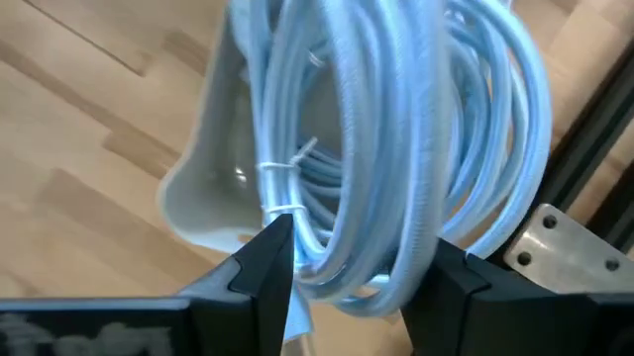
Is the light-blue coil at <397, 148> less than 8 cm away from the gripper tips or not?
yes
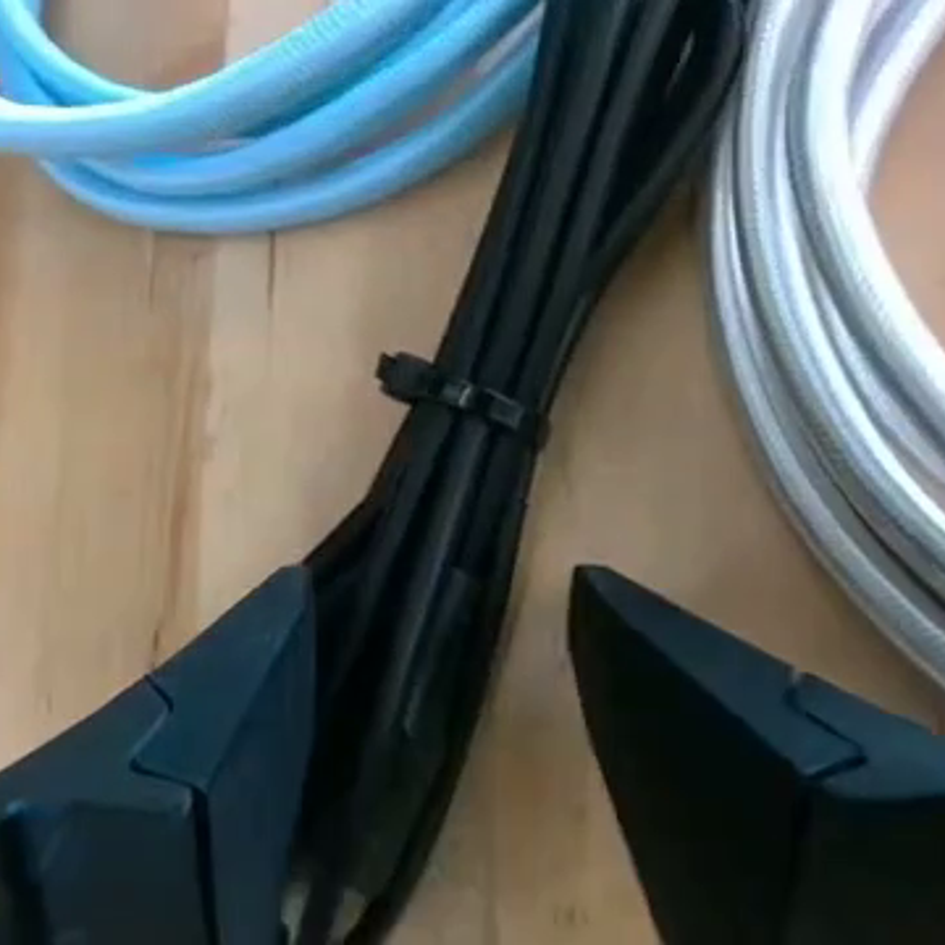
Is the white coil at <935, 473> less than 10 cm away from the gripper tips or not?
yes
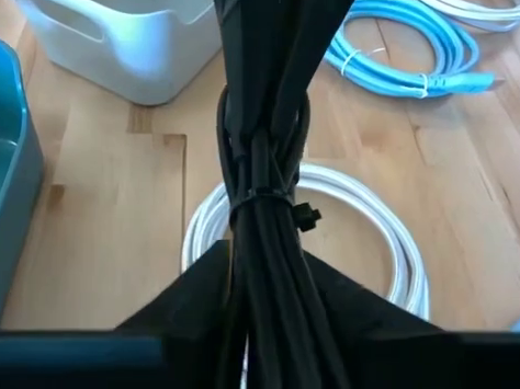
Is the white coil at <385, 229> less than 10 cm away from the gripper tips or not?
no
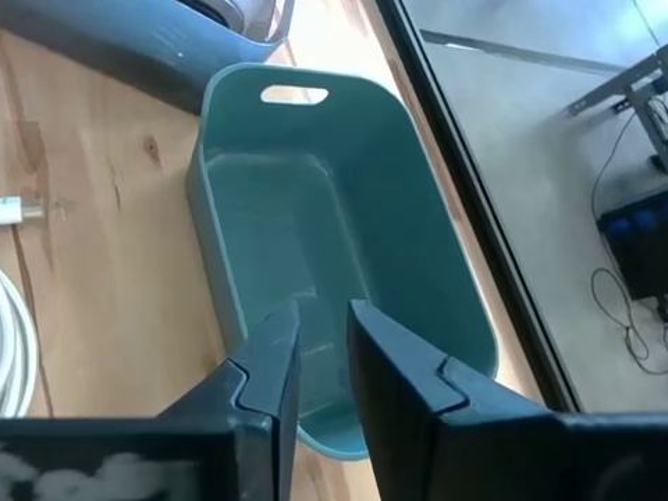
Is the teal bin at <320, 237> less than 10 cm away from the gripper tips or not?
no
